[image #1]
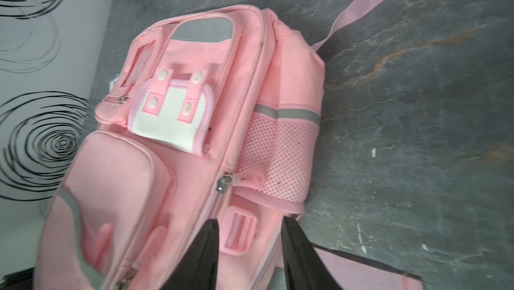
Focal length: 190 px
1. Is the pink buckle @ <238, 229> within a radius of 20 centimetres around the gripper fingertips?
Yes
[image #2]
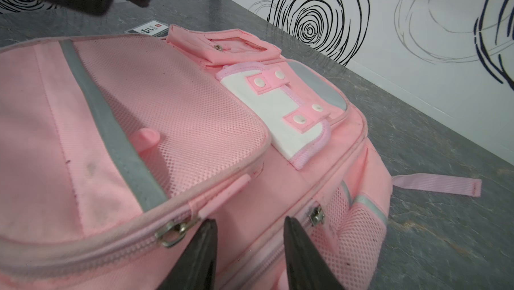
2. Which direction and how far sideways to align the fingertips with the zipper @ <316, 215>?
Estimate: 4.9 centimetres to the right.
